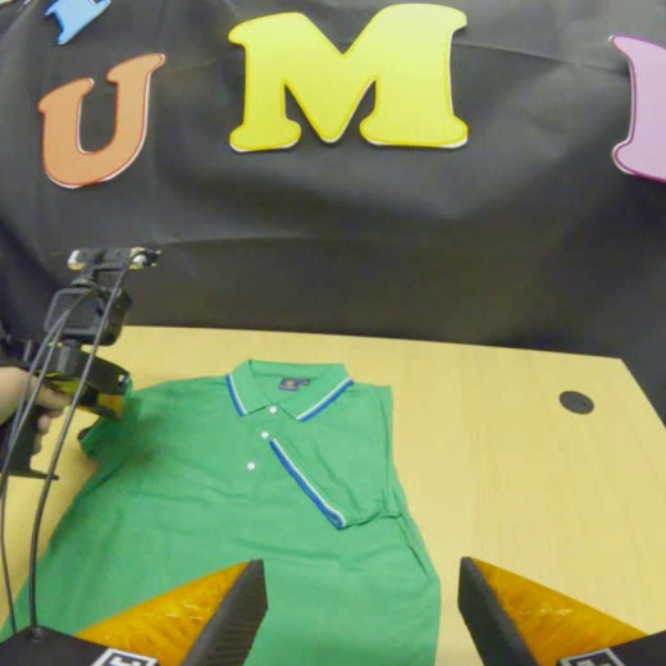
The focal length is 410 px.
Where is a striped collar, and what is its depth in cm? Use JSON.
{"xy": [299, 388], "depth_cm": 57.3}
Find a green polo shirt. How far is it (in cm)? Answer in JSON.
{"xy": [247, 474], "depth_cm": 43.7}
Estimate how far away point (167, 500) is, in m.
0.397
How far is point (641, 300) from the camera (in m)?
0.556
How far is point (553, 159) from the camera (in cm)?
44.4
